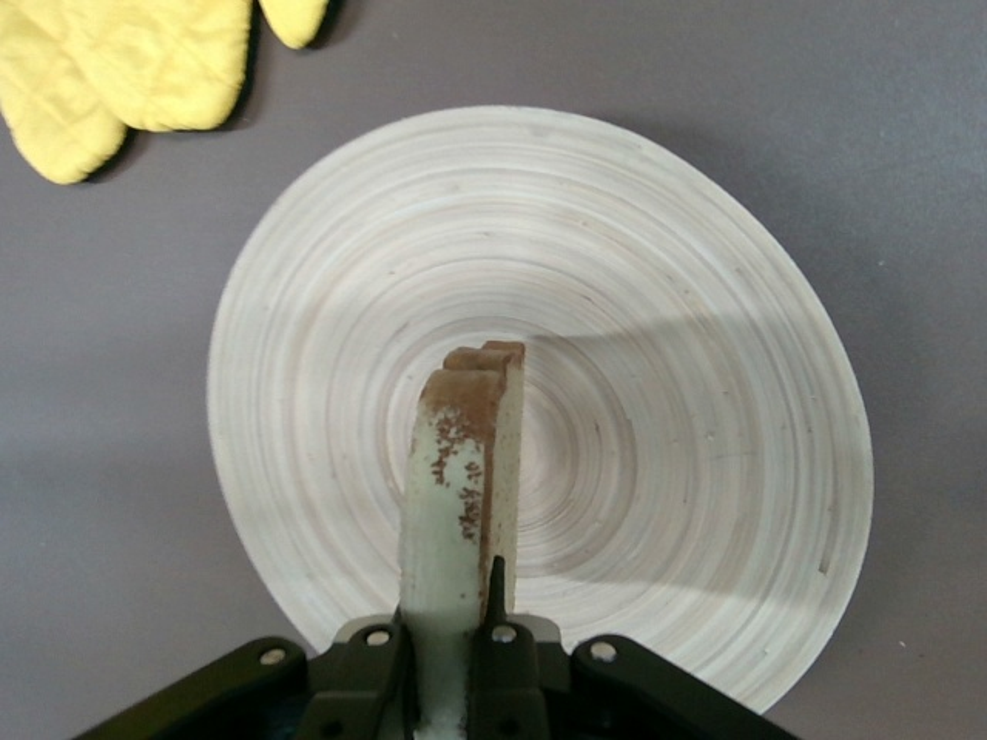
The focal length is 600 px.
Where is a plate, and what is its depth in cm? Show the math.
Pixel: (697, 469)
Opposite edges: (212, 348), (868, 440)
Apparent size = sqrt((868 - 212)^2 + (440 - 348)^2) = 662 px
Actual size ≈ 29.2 cm
Depth = focal length * actual size / apparent size = 600 * 29.2 / 662 = 26.5 cm
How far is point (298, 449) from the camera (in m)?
0.319
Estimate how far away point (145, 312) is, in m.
0.371
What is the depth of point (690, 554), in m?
0.253
